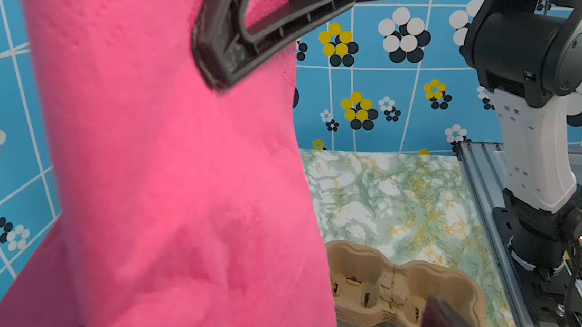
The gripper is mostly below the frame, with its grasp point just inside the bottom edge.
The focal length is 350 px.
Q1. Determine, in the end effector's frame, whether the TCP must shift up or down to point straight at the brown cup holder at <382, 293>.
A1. Go down.

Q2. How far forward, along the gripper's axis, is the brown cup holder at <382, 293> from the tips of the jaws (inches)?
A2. 10 inches ahead.

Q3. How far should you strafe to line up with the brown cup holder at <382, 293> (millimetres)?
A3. Close to 152 millimetres to the right.

